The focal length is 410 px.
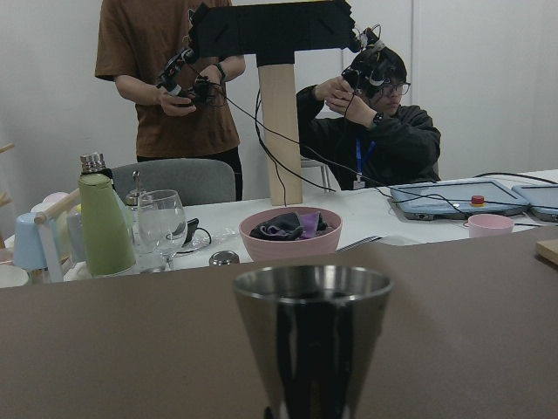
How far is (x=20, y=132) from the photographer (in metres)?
2.269

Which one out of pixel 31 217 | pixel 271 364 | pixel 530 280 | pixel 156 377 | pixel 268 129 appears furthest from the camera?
pixel 268 129

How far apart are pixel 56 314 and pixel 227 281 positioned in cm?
21.2

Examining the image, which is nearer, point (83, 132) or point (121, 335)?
point (121, 335)

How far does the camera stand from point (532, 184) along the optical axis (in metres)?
1.140

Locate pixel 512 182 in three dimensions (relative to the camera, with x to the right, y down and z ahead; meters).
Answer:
(0.685, -0.088, 1.191)

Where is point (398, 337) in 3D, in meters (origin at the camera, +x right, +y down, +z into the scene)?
(0.119, 0.125, 0.404)

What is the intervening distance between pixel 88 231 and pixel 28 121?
2058 mm

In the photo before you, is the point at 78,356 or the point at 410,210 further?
the point at 410,210

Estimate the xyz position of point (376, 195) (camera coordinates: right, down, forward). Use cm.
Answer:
(29.2, -4.8, 122.4)

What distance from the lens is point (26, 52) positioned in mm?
2150

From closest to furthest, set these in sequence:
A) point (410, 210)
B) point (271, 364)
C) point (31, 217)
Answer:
point (271, 364), point (31, 217), point (410, 210)

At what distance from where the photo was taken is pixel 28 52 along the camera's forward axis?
2151mm

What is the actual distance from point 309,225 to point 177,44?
98.3 cm

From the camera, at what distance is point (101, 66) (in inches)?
54.75

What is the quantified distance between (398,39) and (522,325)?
2.388m

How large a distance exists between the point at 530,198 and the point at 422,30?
180.3 cm

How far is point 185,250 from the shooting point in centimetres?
91.2

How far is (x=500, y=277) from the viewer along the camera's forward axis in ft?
1.649

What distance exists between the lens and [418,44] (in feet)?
8.081

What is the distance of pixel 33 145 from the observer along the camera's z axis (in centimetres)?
229.9

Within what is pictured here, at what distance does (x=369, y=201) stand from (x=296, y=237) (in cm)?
51.9
